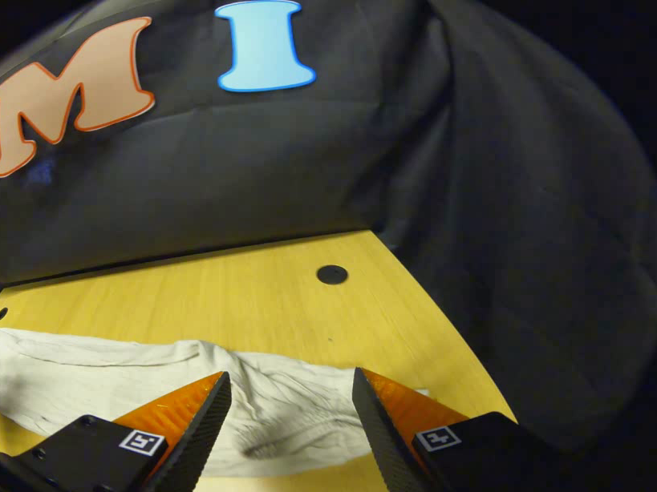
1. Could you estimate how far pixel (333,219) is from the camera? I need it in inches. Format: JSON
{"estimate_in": 19.0}
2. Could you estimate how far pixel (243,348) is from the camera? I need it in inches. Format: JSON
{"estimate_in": 10.8}
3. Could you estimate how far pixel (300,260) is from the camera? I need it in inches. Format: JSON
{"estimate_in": 17.5}
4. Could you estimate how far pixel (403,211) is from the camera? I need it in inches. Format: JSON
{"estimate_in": 20.6}
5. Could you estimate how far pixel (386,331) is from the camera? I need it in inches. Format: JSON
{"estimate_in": 12.5}
